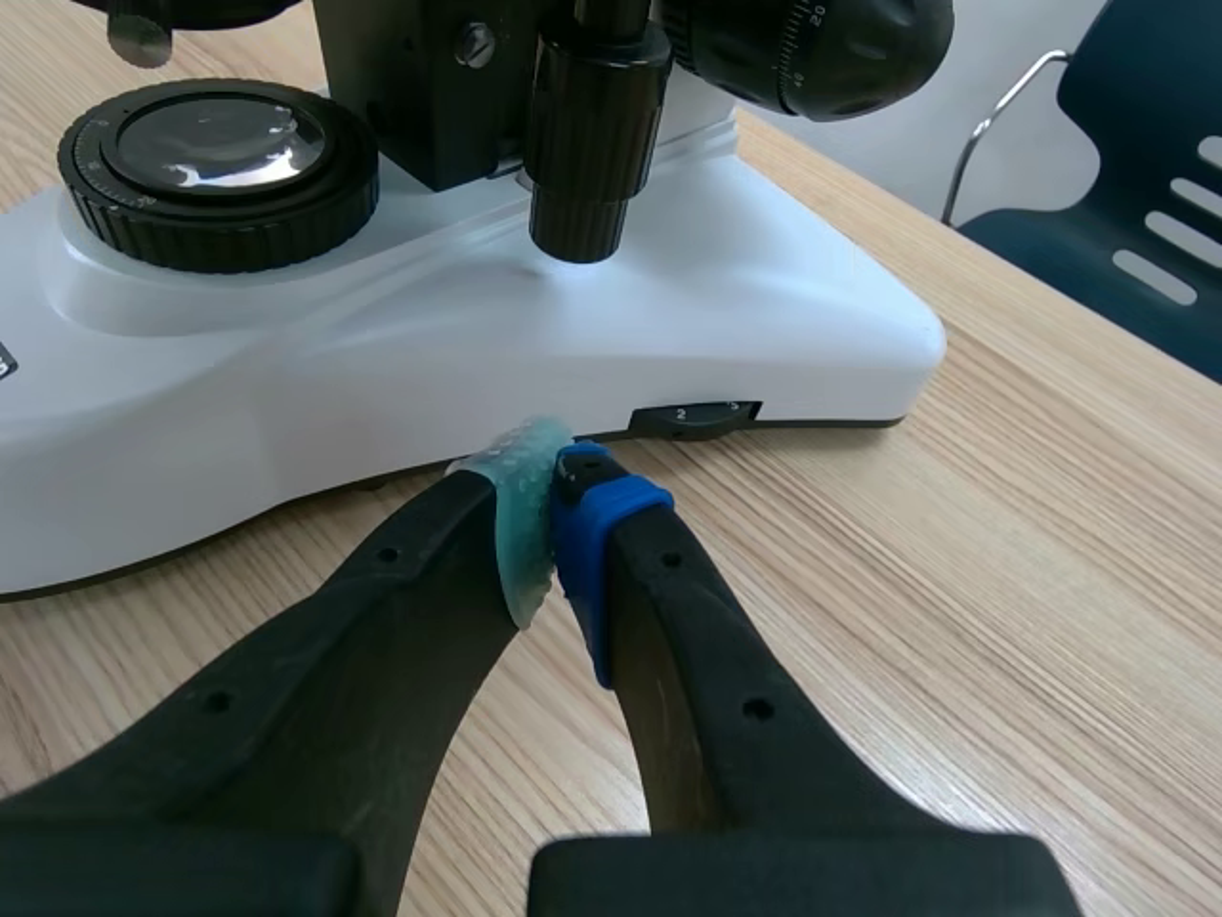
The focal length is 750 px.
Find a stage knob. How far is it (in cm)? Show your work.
Location: (579, 148)
Edge pixels: (527, 122), (656, 137)
Span in pixels = √((656 − 527)² + (137 − 122)²) = 130 px
Real span ≈ 2.6 cm
Depth = focal length × real span / span in pixels = 750 × 2.6 / 130 = 15.0 cm
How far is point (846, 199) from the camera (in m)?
0.375
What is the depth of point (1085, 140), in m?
0.923
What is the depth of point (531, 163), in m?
0.155
